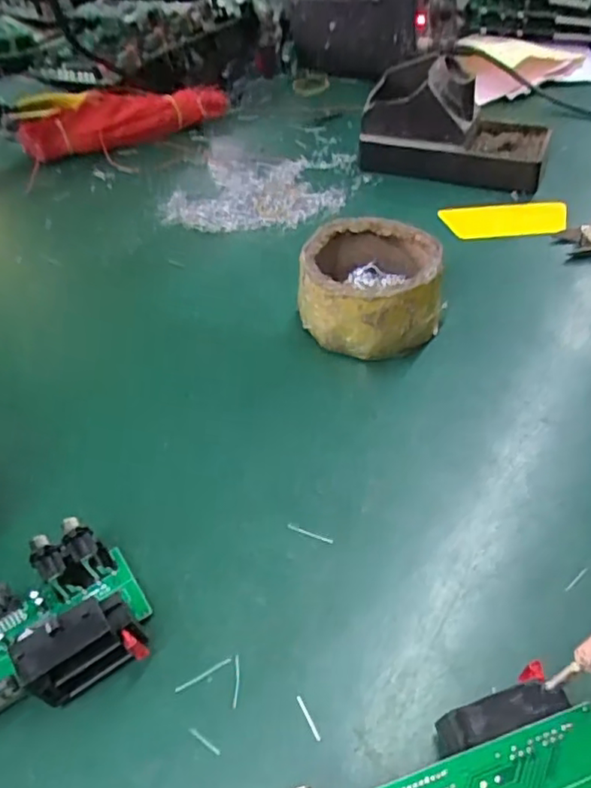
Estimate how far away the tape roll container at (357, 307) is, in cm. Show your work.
Edge pixels: (297, 288), (442, 288)
Physical size ≈ 8.9 cm
Apparent size = 442 − 297 = 145 px
Focal length ≈ 600 px
Distance = focal length × physical size / apparent size = 600 × 8.9 / 145 = 36.8 cm
